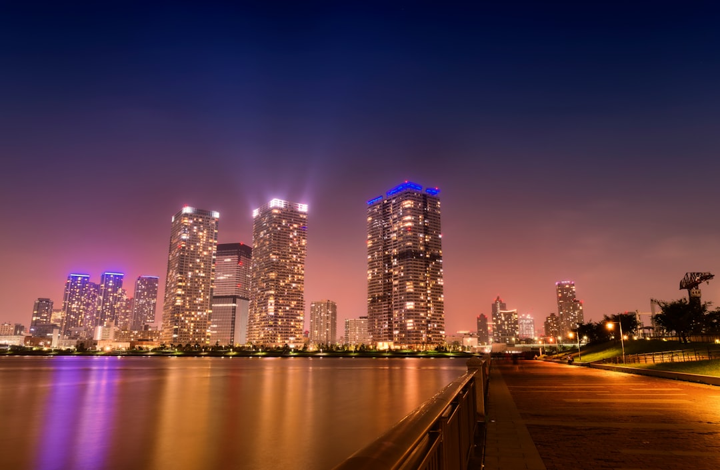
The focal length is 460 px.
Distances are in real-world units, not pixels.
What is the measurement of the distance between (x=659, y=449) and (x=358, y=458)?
11.0 meters

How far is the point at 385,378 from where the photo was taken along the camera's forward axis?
240ft

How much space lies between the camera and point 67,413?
35531 mm

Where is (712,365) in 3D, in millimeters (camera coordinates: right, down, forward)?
(23571, 8697, 31094)

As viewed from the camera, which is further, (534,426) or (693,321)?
(693,321)

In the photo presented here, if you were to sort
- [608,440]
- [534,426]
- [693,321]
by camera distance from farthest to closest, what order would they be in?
[693,321]
[534,426]
[608,440]

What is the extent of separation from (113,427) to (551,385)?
2757cm

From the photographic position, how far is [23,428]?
2928cm

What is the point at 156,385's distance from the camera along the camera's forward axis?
196 feet

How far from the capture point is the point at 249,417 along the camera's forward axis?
31.4 m

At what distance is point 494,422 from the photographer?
1389cm

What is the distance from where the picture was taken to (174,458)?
2059cm

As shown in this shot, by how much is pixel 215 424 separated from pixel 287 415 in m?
5.52

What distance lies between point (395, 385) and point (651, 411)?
45086mm

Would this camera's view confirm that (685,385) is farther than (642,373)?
No

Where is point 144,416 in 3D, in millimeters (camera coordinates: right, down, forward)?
(-15269, 12839, 32906)

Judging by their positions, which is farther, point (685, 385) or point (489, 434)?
point (685, 385)

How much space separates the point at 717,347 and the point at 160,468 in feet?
189

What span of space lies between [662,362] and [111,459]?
148 feet

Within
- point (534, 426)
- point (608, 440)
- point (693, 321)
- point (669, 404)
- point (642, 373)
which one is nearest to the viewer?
point (608, 440)

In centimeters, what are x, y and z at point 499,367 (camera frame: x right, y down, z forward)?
(1822, 1731, 6062)

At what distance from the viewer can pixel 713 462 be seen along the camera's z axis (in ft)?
29.2

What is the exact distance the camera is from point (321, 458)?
19.9 meters
